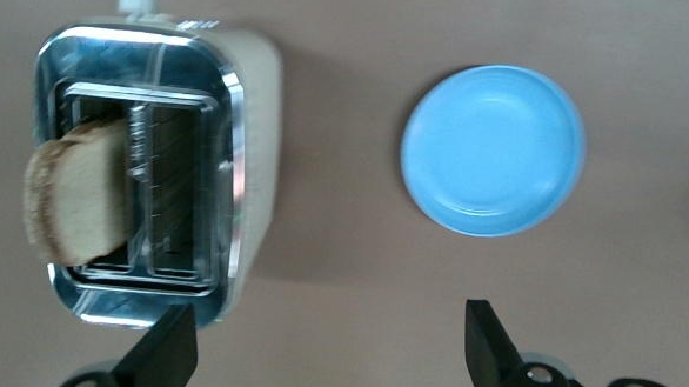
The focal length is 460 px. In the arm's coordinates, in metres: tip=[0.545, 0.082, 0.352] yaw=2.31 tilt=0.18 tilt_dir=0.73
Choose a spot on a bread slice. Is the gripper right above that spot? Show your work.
Bread slice: pixel (74, 177)
Going straight down, the gripper lands at: (352, 110)
Gap right in the picture ≈ -0.187 m
Gap up in the picture ≈ 0.001 m
Picture right, in the arm's axes = (cos(yaw), sin(yaw)) = (cos(2.31), sin(2.31)) = (-0.674, 0.739)
Picture up, in the arm's axes = (-sin(yaw), cos(yaw)) = (-0.739, -0.674)
Move = gap right · picture right + gap up · picture up = -0.187 · (-0.674, 0.739) + 0.001 · (-0.739, -0.674) = (0.125, -0.139) m
Goal = tip + move = (0.545, 0.082) + (0.125, -0.139) = (0.670, -0.057) m
Length of the move = √(0.125² + (-0.139)²) = 0.187 m
Lined up (within 0.02 m)? 0.187 ≥ 0.02, so no
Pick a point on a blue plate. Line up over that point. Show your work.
Blue plate: pixel (493, 147)
Going straight down, the gripper lands at: (352, 110)
Gap right in the picture ≈ 0.159 m
Gap up in the picture ≈ -0.046 m
Picture right, in the arm's axes = (cos(yaw), sin(yaw)) = (cos(2.31), sin(2.31)) = (-0.674, 0.739)
Picture up, in the arm's axes = (-sin(yaw), cos(yaw)) = (-0.739, -0.674)
Move = gap right · picture right + gap up · picture up = 0.159 · (-0.674, 0.739) + (-0.046) · (-0.739, -0.674) = (-0.073, 0.149) m
Goal = tip + move = (0.545, 0.082) + (-0.073, 0.149) = (0.472, 0.231) m
Length of the move = √((-0.073)² + 0.149²) = 0.166 m
Lined up before the move (within 0.02 m)? 0.166 ≥ 0.02, so no
